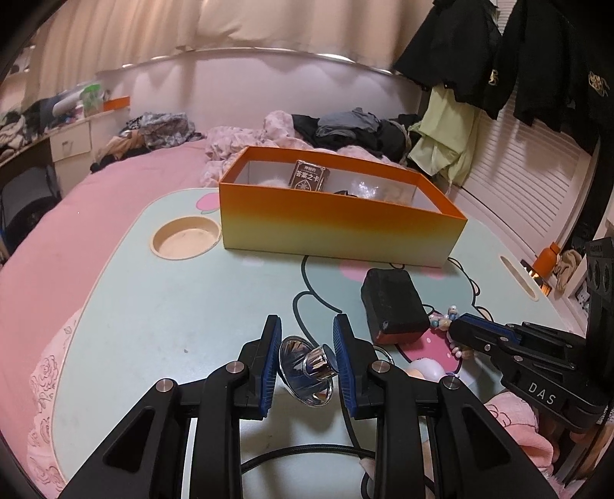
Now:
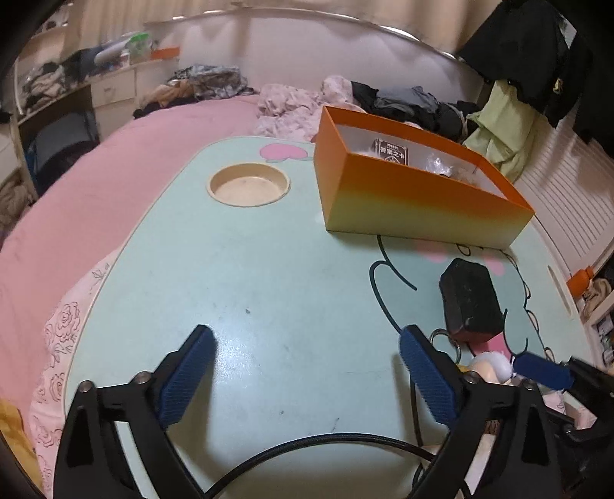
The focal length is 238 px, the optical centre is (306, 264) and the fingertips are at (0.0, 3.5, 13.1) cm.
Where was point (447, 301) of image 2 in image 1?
[368, 311]
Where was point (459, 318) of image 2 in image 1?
[376, 323]
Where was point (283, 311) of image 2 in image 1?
[215, 346]
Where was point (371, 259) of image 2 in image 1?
[295, 290]
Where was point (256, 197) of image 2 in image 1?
[194, 248]
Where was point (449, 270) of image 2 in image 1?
[365, 281]
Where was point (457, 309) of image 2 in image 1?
[374, 315]
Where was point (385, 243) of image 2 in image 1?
[310, 272]
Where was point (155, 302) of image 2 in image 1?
[114, 350]
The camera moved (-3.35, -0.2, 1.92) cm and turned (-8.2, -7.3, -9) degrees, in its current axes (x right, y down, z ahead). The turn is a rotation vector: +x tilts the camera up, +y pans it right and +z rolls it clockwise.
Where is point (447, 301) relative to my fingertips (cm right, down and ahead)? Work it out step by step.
Same point in image 1: (368, 311)
Lens distortion: too large to triangulate
Depth ≈ 14.3 cm
Right of the camera ≈ 9.8 cm
Down from the camera ≈ 2.6 cm
Offset = (right, down, depth) − fingertips = (9.8, 2.6, 14.3) − (0.0, 3.5, 13.1) = (9.8, -0.9, 1.2) cm
Is that point where the fingertips would close? no
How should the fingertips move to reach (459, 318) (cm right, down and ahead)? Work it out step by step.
Same point in image 1: (376, 323)
Lens distortion: too large to triangulate
Depth ≈ 12.4 cm
Right of the camera ≈ 9.6 cm
Down from the camera ≈ 3.4 cm
Offset = (right, down, depth) − fingertips = (9.6, 3.4, 12.4) − (0.0, 3.5, 13.1) = (9.6, -0.1, -0.7) cm
Is that point where the fingertips would close? no
